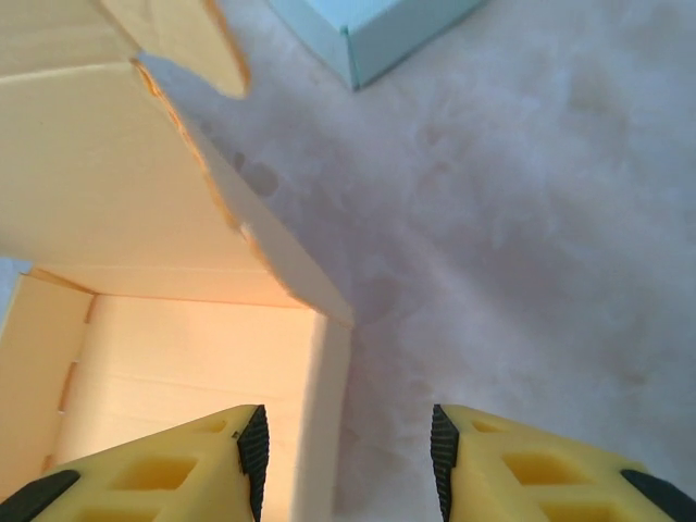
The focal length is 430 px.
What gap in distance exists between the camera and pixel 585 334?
0.194m

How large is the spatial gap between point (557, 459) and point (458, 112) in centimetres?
21.2

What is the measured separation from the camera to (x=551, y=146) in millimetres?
225

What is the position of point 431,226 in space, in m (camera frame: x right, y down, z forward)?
(0.043, -0.020, 0.224)

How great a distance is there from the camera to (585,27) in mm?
243

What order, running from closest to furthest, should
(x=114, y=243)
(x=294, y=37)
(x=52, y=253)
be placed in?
(x=114, y=243) < (x=52, y=253) < (x=294, y=37)

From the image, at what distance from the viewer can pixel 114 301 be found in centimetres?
23.7

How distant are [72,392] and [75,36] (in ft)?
0.709

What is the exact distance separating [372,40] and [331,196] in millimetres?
87

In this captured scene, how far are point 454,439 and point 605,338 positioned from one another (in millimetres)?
150

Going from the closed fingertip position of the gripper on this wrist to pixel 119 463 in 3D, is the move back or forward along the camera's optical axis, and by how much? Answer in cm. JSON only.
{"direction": "back", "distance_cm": 2.7}

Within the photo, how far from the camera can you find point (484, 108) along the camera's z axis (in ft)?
0.787

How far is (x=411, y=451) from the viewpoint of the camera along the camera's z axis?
19.3cm

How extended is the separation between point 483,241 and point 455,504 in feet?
0.516

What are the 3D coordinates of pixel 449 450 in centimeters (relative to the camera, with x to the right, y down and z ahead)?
(1.9, 3.5, 8.0)

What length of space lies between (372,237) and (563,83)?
0.451ft

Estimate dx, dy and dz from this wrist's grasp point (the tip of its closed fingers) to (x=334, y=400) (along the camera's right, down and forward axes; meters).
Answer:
(-0.007, 0.023, 0.092)

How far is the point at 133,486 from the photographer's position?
0.216 ft

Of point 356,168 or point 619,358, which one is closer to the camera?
point 619,358

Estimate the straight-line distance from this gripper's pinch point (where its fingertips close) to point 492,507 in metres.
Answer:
0.040

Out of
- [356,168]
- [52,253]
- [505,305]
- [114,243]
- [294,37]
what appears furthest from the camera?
[294,37]

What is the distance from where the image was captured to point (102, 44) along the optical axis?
0.222 feet

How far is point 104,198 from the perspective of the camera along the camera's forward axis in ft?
0.387

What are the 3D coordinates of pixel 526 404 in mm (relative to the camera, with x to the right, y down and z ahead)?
(80, 62, 190)

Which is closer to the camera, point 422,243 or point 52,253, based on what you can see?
point 52,253

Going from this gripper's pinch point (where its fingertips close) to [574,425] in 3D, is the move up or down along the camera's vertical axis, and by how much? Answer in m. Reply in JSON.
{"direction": "down", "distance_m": 0.034}

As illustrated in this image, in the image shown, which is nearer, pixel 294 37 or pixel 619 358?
pixel 619 358
